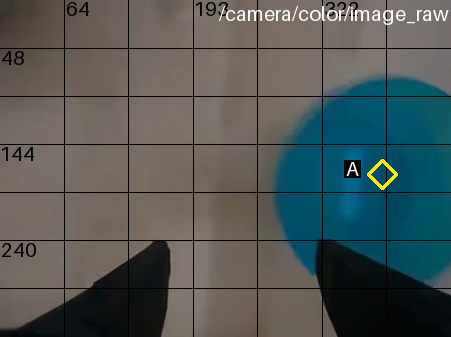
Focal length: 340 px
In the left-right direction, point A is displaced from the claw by 9.9 cm right.
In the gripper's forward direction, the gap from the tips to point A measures 11.9 cm.
